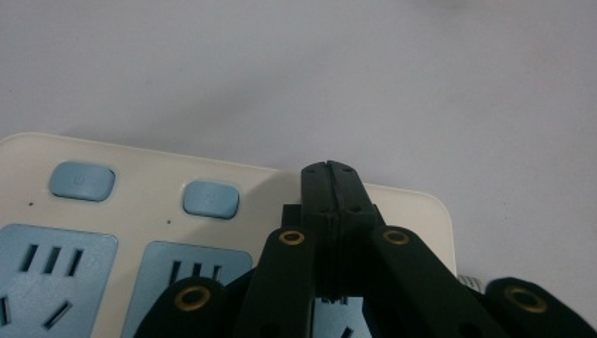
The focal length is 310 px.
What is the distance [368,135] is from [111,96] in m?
0.130

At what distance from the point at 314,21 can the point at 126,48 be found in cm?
10.7

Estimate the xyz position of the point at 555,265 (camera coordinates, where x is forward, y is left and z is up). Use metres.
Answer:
(0.154, -0.131, -0.049)

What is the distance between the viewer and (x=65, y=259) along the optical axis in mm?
92

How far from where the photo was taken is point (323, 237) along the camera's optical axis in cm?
7.9

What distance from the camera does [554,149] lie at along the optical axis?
182 mm

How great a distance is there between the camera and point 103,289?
92 millimetres

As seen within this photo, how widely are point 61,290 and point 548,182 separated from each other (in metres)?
0.230

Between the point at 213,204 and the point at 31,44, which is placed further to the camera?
the point at 31,44

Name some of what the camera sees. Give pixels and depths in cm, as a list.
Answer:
- power strip [141,204]: 10.2 cm

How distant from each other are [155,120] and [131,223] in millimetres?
65

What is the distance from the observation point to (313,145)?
0.156m

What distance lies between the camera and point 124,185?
0.104 meters

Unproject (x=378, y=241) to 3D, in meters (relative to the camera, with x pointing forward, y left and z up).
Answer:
(0.071, -0.018, -0.017)

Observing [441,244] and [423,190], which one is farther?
[423,190]

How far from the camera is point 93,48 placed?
0.155 metres

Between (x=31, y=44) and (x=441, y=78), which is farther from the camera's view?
(x=441, y=78)

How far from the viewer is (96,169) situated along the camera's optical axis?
10.3cm
